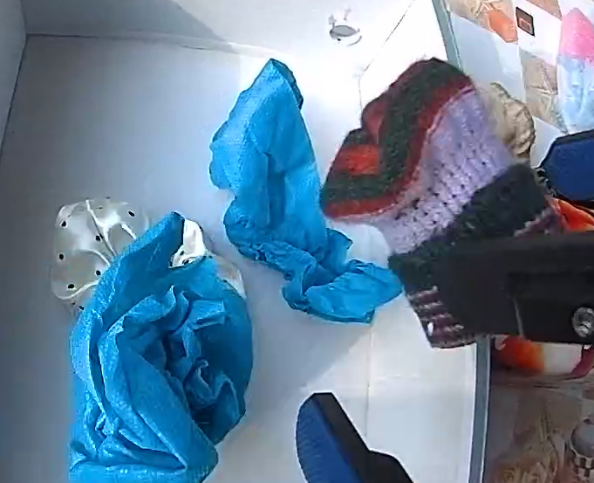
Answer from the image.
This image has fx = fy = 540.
How much farther into the scene does the spot at pixel (537,67) lie than the spot at pixel (509,466) (inches)? Roughly is fine.
4 inches.
What's the camera's distance to the spot at pixel (590,250) (inches)? Roughly is fine.
3 inches.
What's the depth to the spot at pixel (384,450) (inches)? Roughly is fine.
9 inches.
Could you figure out which of the spot at pixel (525,322) and the spot at pixel (55,442) is farther away?
The spot at pixel (55,442).
So how far away from us is the spot at pixel (78,179) in this picture (inches)? Roughly is fine.
10 inches.
